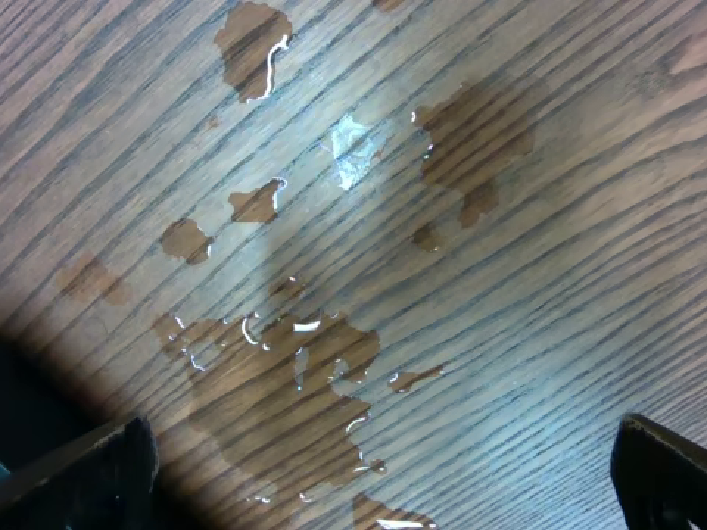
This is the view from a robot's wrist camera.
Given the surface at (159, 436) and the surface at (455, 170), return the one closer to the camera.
surface at (455, 170)
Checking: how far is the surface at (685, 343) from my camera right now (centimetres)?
16.9
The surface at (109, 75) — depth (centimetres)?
16.3
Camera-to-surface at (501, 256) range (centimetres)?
16.7
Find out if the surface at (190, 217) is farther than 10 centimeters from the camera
yes
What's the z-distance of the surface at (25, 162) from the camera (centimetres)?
17.2
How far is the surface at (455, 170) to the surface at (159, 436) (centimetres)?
15.3
